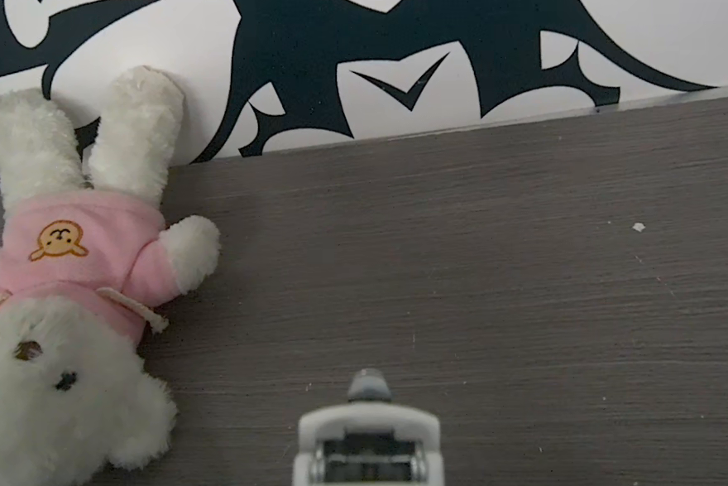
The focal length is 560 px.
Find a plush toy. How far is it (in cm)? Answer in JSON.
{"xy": [53, 404], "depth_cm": 35.0}
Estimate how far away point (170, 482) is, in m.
0.392
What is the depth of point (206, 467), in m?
0.390
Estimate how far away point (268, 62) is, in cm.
47.4
